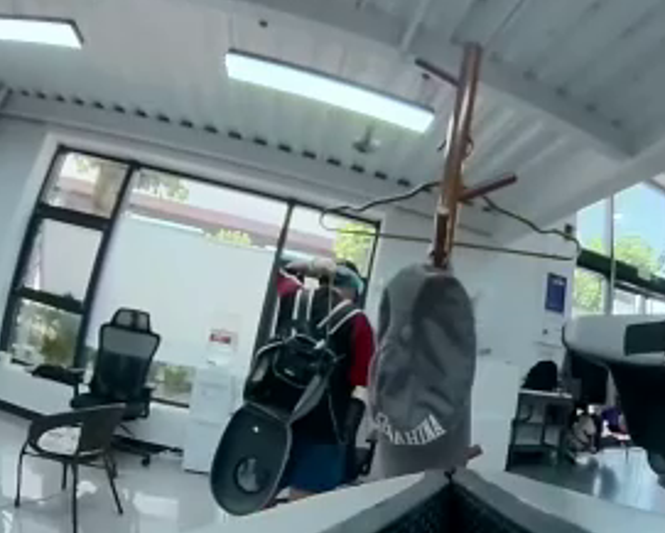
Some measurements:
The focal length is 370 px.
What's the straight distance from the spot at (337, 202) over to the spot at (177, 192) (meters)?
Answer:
1.621 meters
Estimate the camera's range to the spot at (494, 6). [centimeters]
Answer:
154.7 centimeters
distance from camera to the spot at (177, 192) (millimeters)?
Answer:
3792 millimeters
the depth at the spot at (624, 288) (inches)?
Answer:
165.4 inches
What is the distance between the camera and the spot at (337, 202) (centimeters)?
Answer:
377.7 centimeters
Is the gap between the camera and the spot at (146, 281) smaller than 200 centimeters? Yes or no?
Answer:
no
